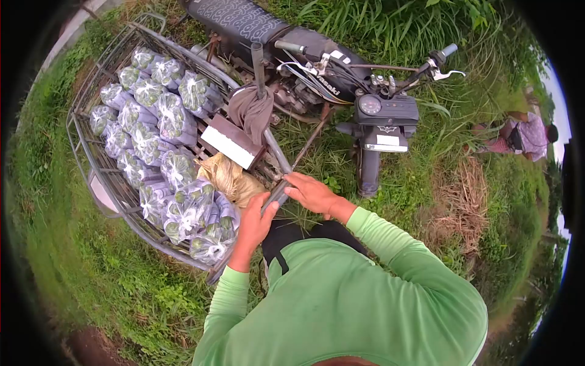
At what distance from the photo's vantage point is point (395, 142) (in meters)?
0.60

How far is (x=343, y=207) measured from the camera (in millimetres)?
446

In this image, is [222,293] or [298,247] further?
[298,247]

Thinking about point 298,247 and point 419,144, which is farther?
point 419,144

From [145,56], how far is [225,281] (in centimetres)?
130.8

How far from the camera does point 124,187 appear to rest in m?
0.75

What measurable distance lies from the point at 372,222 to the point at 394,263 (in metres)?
0.11

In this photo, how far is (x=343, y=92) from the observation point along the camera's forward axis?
649 mm

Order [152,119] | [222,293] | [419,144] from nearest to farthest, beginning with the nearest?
[222,293] < [152,119] < [419,144]

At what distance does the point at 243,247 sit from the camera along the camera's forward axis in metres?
0.42

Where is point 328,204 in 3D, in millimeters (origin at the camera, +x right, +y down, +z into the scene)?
(89, 44, 455)

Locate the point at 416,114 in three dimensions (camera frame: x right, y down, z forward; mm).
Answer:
(417, -244, 498)

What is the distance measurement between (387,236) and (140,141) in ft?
3.67

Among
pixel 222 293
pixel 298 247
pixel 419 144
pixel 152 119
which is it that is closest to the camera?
pixel 222 293

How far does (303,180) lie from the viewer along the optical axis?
50.4cm

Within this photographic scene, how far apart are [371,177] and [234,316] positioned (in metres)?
0.87

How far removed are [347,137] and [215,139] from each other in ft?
2.47

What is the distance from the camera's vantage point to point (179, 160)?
81.2 centimetres

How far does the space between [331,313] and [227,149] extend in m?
0.82

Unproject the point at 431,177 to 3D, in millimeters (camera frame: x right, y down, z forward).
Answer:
(1369, -89, 1470)

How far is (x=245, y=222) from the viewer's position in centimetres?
44.0

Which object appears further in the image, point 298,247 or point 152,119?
point 152,119

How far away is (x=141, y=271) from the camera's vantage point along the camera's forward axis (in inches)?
43.39
